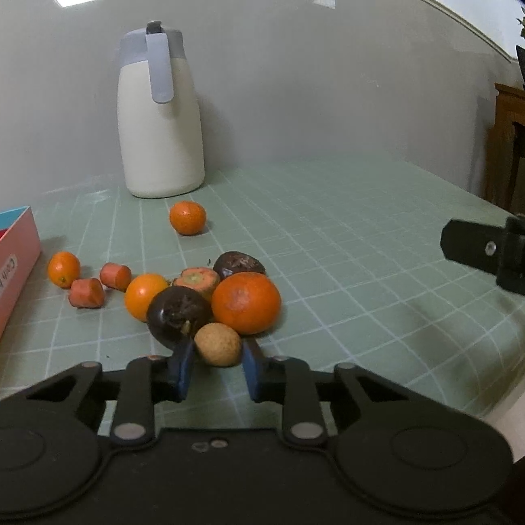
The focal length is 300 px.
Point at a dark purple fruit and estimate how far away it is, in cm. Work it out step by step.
Position in the image: (175, 315)
Opposite edges: (154, 337), (198, 293)
Size in the image = sqrt((198 - 154)**2 + (337 - 293)**2) = 62 px
True size ~ 3.7 cm
Depth = focal length * true size / size in the image = 300 * 3.7 / 62 = 17.9 cm
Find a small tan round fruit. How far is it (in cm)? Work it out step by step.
Position in the image: (218, 344)
Opposite edges: (218, 322), (218, 366)
Size in the image = 366 - 322 = 44 px
True size ~ 2.4 cm
Depth = focal length * true size / size in the image = 300 * 2.4 / 44 = 16.4 cm
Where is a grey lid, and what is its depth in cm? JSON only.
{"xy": [134, 50], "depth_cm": 32.6}
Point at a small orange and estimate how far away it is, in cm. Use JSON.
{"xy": [63, 269], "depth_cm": 23.4}
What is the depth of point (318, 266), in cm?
25.4
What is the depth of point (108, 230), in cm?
34.8
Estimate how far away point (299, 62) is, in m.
0.497
